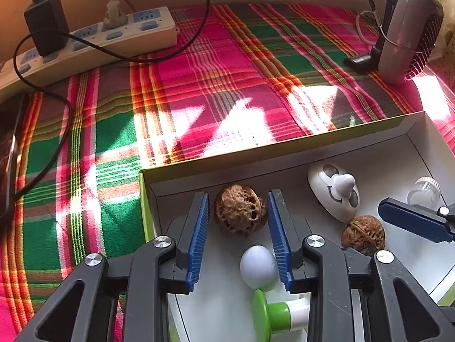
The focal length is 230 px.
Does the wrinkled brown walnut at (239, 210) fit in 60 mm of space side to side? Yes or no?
Yes.
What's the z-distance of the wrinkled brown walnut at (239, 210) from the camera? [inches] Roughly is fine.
About 4 in.
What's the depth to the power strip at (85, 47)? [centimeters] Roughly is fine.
About 20 cm.
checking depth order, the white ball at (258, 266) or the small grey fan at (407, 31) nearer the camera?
The white ball.
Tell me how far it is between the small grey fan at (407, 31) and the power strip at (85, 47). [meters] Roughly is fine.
About 0.35 m.
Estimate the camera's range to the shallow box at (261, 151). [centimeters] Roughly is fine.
About 13 cm.
